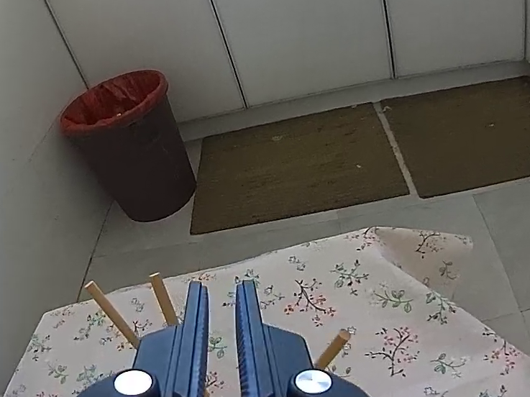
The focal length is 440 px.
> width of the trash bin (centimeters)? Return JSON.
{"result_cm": 22.1}
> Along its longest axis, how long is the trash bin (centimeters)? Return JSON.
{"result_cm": 36.9}
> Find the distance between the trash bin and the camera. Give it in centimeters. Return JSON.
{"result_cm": 88.8}
